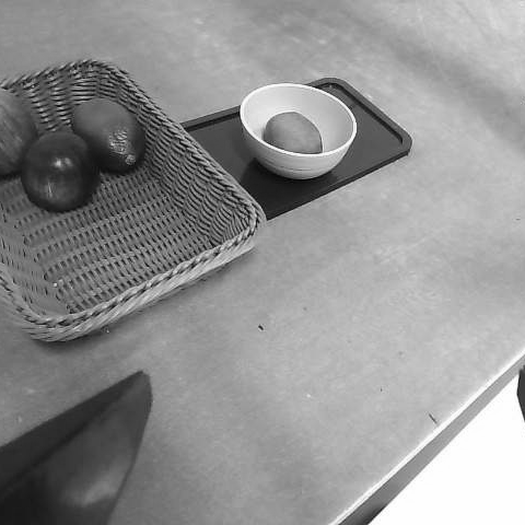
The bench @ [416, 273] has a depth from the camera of 0.488 meters.
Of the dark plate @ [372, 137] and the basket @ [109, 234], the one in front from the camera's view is the basket.
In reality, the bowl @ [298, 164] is 0.119 meters wide.
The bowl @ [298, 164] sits 0.503 meters from the camera.
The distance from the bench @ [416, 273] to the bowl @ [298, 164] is 0.162 meters.
